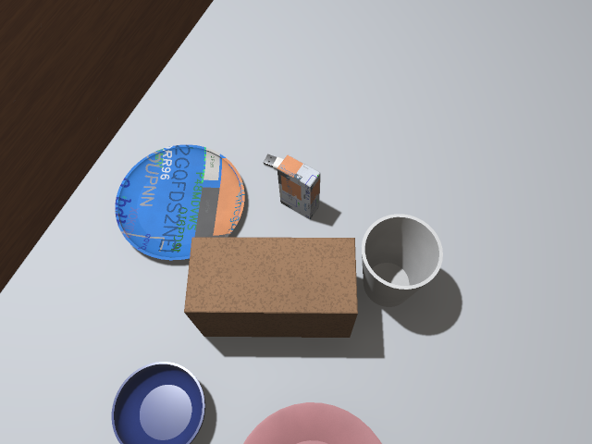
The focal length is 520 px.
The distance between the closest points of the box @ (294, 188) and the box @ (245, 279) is 0.058 m.
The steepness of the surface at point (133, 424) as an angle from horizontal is 42 degrees.
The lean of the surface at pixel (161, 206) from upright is 90 degrees.
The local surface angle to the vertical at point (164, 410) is 90 degrees.
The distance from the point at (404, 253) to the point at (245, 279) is 0.164 m.
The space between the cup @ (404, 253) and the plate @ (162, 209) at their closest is 0.138 m.
